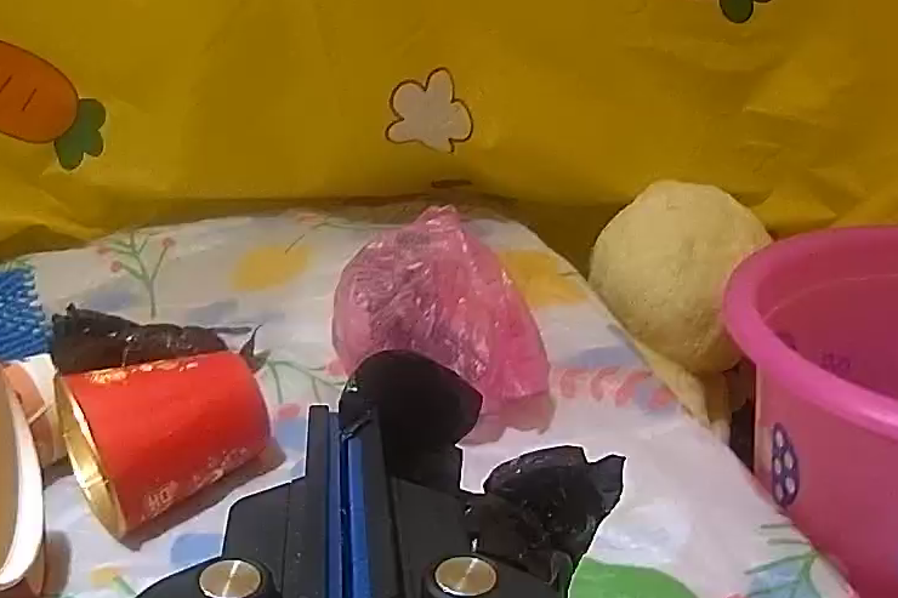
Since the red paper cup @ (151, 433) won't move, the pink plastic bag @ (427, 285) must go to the left in the image to meet it.
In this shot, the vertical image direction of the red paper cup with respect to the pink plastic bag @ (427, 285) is down.
